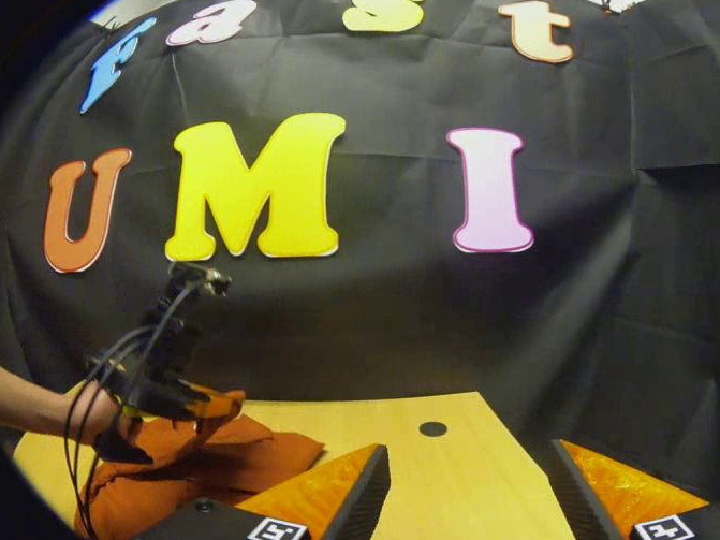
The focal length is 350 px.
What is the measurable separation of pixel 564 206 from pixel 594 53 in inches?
23.79

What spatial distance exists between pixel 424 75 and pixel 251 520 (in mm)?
875

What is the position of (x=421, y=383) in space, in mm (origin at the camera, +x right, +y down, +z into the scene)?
(128, 291, 726)

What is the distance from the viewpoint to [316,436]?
0.585 metres

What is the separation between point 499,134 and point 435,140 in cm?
15.2

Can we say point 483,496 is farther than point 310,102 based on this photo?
No

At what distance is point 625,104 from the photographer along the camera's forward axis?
2.087ft

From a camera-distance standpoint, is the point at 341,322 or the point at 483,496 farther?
the point at 341,322

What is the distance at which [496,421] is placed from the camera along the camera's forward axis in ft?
1.923

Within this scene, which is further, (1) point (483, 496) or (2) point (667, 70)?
(2) point (667, 70)

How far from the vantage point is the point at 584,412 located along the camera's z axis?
28.46 inches

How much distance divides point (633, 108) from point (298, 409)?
1201mm

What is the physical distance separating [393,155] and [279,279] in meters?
0.360

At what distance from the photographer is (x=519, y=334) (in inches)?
28.03

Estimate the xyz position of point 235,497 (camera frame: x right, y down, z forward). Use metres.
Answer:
(-0.223, 0.356, 0.379)

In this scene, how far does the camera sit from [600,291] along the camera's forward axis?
0.676 m

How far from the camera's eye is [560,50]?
661 mm

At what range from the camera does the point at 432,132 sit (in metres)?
0.685

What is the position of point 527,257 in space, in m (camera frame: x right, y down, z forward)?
(0.363, -0.037, 0.686)

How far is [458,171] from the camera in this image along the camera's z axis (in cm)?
68.2

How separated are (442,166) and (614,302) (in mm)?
576
